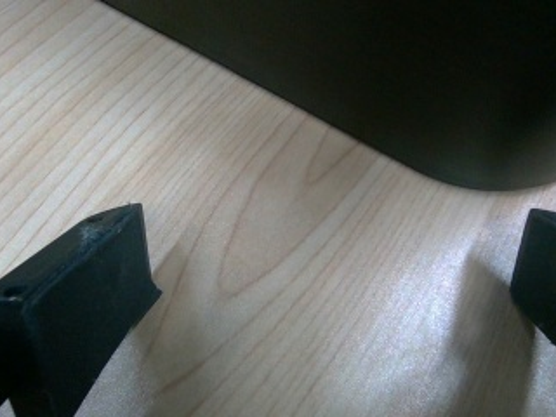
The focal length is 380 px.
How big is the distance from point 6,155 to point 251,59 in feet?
0.259

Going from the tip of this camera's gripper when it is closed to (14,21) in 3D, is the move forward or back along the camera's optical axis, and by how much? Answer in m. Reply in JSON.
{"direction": "forward", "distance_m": 0.028}

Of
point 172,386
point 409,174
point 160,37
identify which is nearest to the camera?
point 172,386

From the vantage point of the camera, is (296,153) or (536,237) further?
(296,153)

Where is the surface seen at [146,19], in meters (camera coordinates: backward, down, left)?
(-0.133, -0.066, 0.046)

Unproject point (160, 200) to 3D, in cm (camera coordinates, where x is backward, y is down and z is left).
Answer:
(-10.8, -0.2, 3.3)

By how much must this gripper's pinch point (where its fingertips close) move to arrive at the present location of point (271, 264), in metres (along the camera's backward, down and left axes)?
(0.014, 0.007, 0.016)

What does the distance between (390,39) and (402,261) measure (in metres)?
0.054

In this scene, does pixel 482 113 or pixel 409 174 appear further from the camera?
pixel 409 174

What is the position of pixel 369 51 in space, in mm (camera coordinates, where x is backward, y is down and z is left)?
(-83, -35, -21)

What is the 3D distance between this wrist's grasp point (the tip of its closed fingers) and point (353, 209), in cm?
1.3

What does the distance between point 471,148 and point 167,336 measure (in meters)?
0.086

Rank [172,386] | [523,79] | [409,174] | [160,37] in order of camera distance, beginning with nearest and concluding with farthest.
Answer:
1. [523,79]
2. [172,386]
3. [409,174]
4. [160,37]

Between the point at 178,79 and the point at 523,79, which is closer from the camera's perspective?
the point at 523,79

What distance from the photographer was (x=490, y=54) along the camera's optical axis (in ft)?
0.218

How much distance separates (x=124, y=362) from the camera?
90mm

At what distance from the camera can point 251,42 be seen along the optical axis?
0.107 metres

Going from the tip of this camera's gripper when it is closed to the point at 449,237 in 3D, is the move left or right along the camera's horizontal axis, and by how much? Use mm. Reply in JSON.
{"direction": "right", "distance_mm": 31}

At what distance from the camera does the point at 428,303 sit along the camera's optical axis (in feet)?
0.304

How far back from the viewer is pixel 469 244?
0.099 meters

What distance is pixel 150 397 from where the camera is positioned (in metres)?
0.087

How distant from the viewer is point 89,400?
0.285 feet

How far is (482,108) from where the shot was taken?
0.077m

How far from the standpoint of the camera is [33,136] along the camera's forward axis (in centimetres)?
11.9

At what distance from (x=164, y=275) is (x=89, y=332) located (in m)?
0.032

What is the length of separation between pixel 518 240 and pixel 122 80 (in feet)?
0.428
